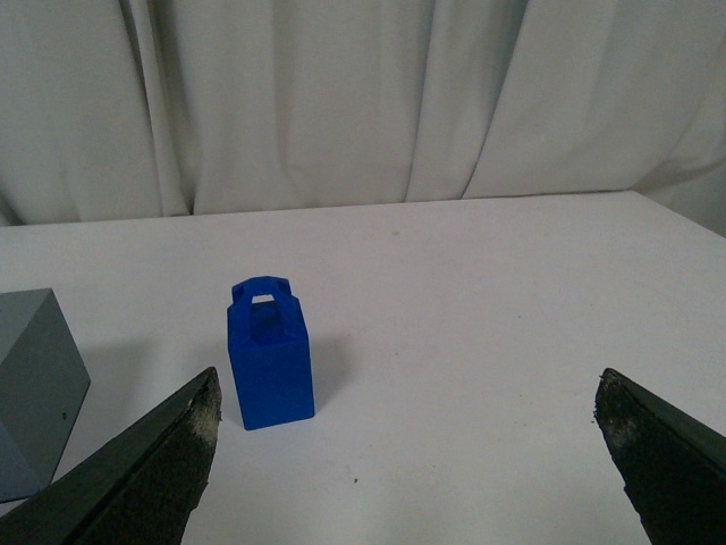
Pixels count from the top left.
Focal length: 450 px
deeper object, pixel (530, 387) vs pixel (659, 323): pixel (659, 323)
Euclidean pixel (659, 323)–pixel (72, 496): 446 mm
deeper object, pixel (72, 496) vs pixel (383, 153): pixel (383, 153)
